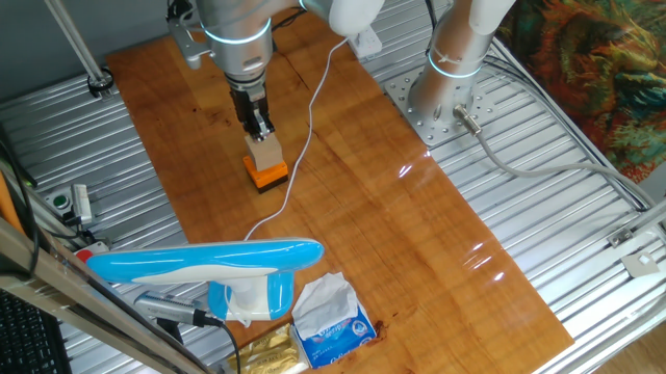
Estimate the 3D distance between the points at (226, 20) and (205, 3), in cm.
3.3
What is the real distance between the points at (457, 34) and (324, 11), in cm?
44.3
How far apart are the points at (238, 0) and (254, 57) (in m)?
0.112
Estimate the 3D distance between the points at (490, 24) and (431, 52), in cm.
16.2
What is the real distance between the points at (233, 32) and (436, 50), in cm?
54.5
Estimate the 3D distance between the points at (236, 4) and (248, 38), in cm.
6.4
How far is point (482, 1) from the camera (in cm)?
88.0
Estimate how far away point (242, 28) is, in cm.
66.0
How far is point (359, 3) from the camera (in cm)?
62.1
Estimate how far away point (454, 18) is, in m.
0.968
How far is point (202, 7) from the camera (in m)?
0.643
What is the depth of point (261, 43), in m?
0.706
